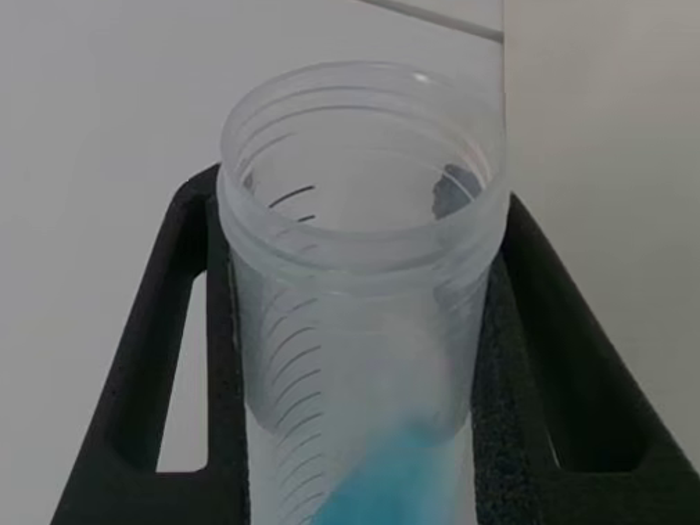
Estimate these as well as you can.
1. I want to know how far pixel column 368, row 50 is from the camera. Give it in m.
That's 0.39m.
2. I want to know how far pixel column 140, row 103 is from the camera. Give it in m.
That's 0.34m.
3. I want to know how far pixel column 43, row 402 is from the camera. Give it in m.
That's 0.30m.
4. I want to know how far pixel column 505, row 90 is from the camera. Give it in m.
That's 0.42m.
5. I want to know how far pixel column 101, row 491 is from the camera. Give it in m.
That's 0.08m.
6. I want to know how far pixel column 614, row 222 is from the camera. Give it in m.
That's 0.36m.
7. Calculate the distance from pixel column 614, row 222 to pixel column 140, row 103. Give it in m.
Just about 0.19m.
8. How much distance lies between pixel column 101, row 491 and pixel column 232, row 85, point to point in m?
Around 0.30m, point to point.
